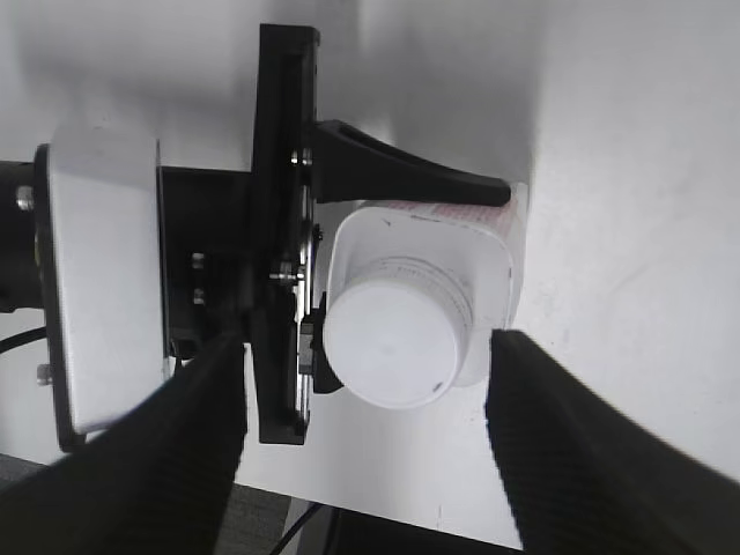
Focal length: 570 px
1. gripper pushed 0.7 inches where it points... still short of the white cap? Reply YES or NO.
YES
